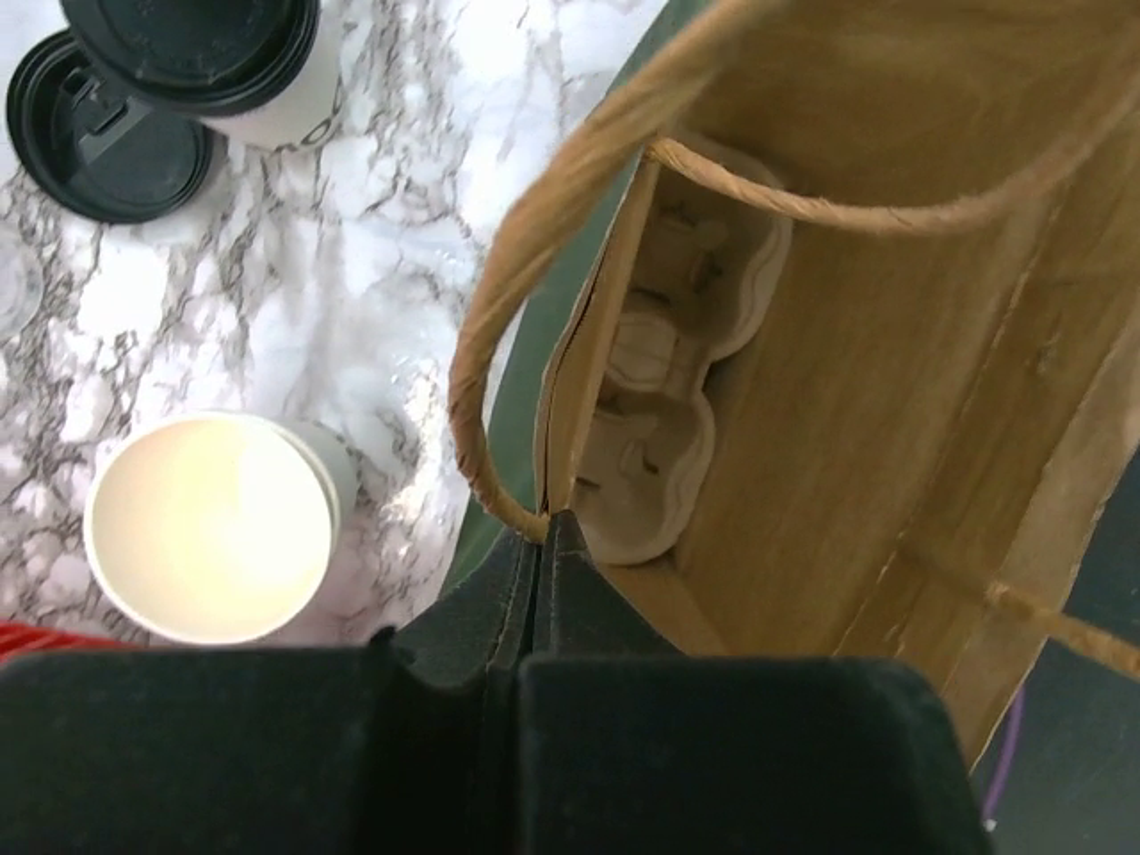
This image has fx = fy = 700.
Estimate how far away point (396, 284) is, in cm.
37.5
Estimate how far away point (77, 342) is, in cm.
36.4
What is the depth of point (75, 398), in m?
0.367
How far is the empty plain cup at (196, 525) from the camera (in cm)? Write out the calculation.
True size ≈ 9.0 cm
Endpoints: (88, 506), (335, 550)
Size in the image = sqrt((335 - 88)^2 + (550 - 506)^2) = 251 px
Distance = focal length * true size / size in the image = 700 * 9.0 / 251 = 25.1 cm
